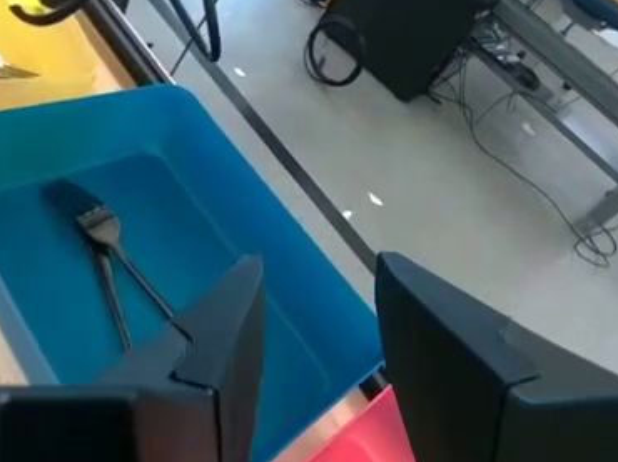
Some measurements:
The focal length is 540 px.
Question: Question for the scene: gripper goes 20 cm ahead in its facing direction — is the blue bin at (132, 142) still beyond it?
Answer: Yep.

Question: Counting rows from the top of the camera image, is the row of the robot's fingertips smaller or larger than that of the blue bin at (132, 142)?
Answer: Larger.

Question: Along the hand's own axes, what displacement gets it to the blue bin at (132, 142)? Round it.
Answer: Left: 12 cm / down: 7 cm / forward: 31 cm.

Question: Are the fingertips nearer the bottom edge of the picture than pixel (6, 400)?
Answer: Nope.

